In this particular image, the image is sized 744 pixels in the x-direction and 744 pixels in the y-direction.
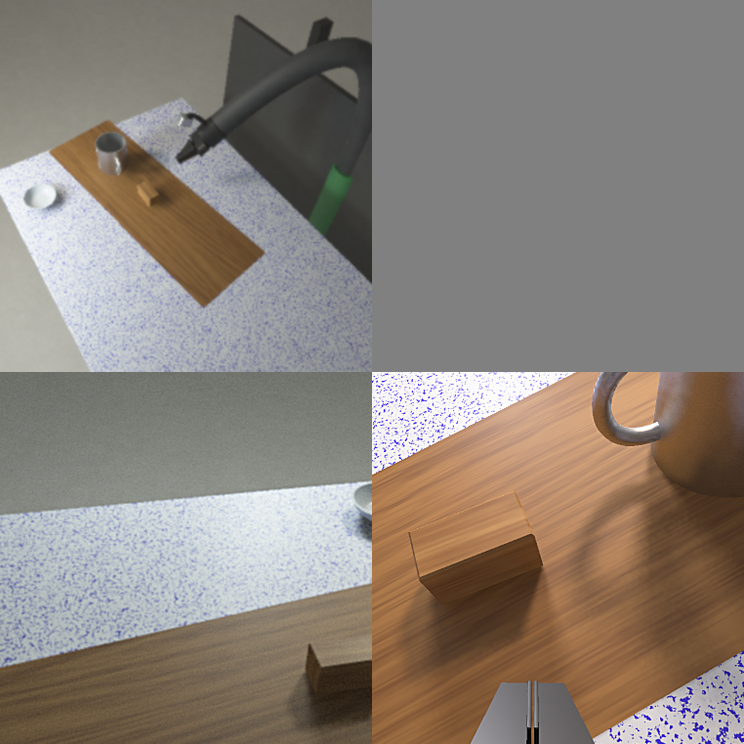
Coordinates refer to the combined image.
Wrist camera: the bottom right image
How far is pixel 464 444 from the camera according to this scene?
0.883 feet

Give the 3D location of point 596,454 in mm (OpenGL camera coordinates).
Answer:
(24, 66, -251)

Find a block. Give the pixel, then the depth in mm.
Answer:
(474, 549), 186 mm

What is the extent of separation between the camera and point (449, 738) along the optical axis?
0.578 ft

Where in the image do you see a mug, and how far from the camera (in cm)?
[717, 393], 17.3 cm

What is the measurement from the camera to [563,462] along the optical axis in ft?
0.823

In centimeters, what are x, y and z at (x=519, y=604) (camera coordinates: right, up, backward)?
(-2.1, -2.5, -20.6)

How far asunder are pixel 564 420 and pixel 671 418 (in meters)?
0.087

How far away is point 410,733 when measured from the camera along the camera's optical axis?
7.04 inches

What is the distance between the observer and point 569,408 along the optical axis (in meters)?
0.274

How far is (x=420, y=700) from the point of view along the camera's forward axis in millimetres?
186

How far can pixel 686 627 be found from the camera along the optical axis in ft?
0.628

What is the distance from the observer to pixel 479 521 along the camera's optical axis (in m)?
0.194
